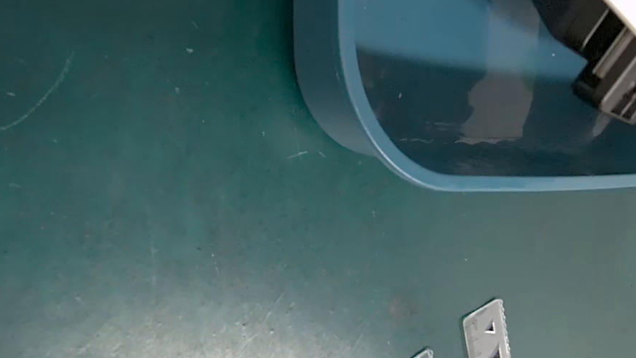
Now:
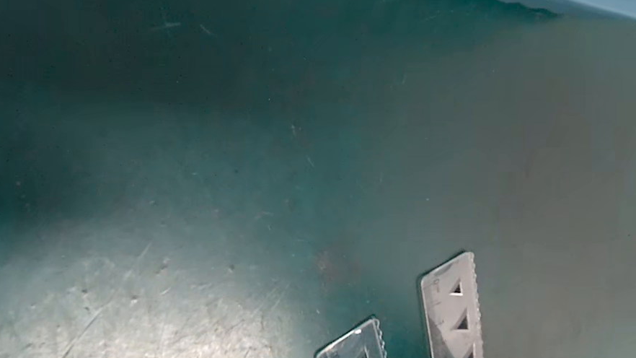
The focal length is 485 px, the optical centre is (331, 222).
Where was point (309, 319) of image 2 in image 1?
[383, 348]
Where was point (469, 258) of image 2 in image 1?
[499, 303]
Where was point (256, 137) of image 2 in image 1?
[350, 220]
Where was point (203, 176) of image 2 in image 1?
[317, 247]
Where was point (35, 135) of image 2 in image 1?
[224, 225]
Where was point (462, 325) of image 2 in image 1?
[496, 356]
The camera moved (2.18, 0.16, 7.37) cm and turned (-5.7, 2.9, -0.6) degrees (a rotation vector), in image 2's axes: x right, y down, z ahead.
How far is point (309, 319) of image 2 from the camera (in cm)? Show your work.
In image 1: (383, 348)
Lens distortion: small, but non-square pixels can throw off triangulation
Estimated depth: about 18.4 cm
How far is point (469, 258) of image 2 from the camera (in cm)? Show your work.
In image 1: (499, 303)
Lens distortion: small
Without the rotation = (499, 303) rotated by (5.7, -2.9, 0.6) degrees = (470, 255)
Disparity in y = 255 - 258 = -3 px, too small to triangulate
Estimated depth: about 22.1 cm
